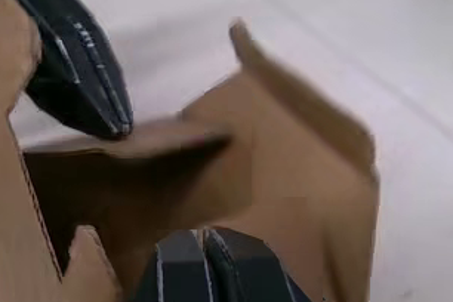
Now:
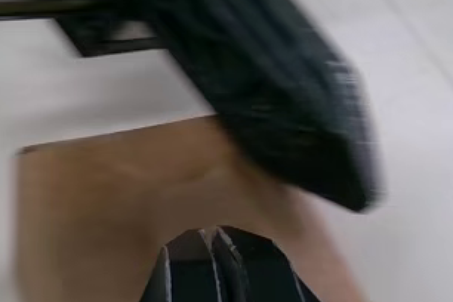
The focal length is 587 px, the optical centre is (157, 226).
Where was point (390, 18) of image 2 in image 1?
[304, 38]
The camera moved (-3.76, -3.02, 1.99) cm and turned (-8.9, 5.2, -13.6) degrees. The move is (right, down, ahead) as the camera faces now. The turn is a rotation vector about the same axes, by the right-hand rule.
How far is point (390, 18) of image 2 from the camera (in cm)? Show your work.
In image 1: (304, 38)
Lens distortion: small
Corrected for the turn = (304, 38) rotated by (8.9, -5.2, 13.6) degrees = (308, -26)
Disparity in x = 308 − 390 = -82 px
Pixels from centre = 308 − 157 = 151 px
Depth = (focal length × move right − pixels from centre × move ahead) ÷ disparity = (587 × (-3.76) − 151 × 1.99) ÷ (-82) = (-2207.12 − 300.49) ÷ (-82) = -2507.61 ÷ (-82) = 30.6 cm
